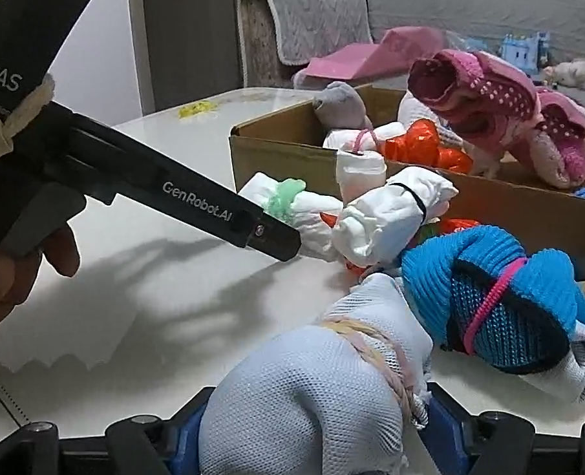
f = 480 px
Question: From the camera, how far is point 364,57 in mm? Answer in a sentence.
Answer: The camera is 1413mm from point 364,57.

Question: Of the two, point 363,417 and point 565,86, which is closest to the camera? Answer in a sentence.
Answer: Point 363,417 sits closer.

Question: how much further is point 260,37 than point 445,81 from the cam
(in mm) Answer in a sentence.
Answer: It's 1197mm farther away.

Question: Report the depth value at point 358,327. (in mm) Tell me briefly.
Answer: About 126mm.

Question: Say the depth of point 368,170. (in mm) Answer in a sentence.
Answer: It's about 229mm away.

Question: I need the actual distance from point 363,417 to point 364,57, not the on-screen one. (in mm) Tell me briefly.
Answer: Estimated: 1459mm.

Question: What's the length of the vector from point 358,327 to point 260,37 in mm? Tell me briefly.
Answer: Estimated: 1535mm.

